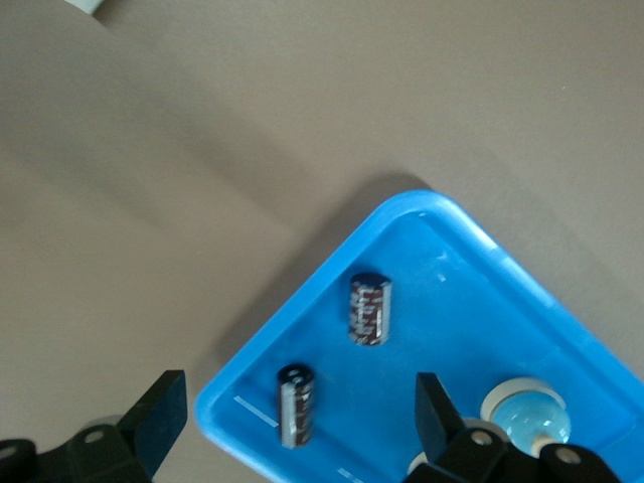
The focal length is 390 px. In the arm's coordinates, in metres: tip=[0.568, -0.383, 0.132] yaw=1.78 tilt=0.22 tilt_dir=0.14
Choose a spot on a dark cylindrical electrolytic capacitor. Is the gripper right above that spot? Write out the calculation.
Dark cylindrical electrolytic capacitor: at (296, 376)
Going straight down, the gripper lands at: (311, 288)
Offset right in the picture ≈ -0.015 m
Offset up in the picture ≈ -0.081 m
Picture right, in the arm's axes = (cos(yaw), sin(yaw)) = (cos(1.78), sin(1.78)) = (-0.208, 0.978)
Picture up, in the arm's axes = (-sin(yaw), cos(yaw)) = (-0.978, -0.208)
Move = offset right × picture right + offset up × picture up = -0.015 × (-0.208, 0.978) + (-0.081) × (-0.978, -0.208) = (0.082, 0.002) m
New position = tip + move = (0.568, -0.383) + (0.082, 0.002) = (0.650, -0.381) m
Length of the move = √(0.082² + 0.002²) = 0.082 m
Lined up (within 0.02 m)? 0.082 ≥ 0.02, so no
